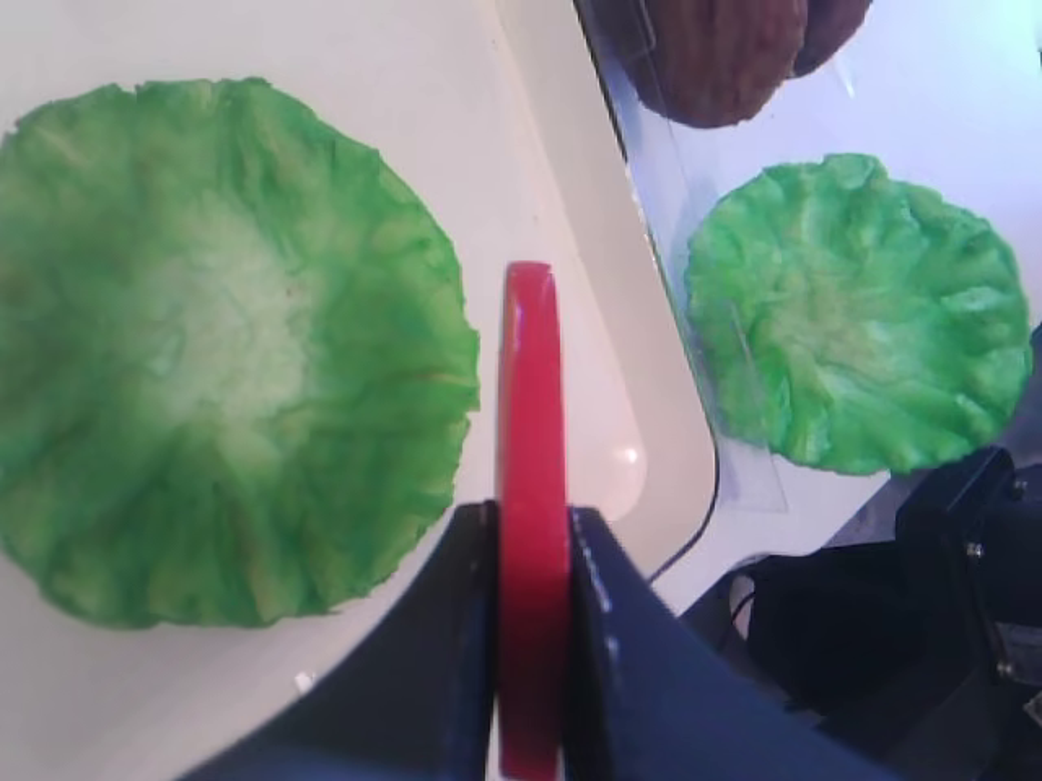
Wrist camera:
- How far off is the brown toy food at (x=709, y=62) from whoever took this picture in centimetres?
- Approximately 24 cm.
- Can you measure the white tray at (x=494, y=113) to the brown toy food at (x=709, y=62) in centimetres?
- About 7 cm, straight-line.
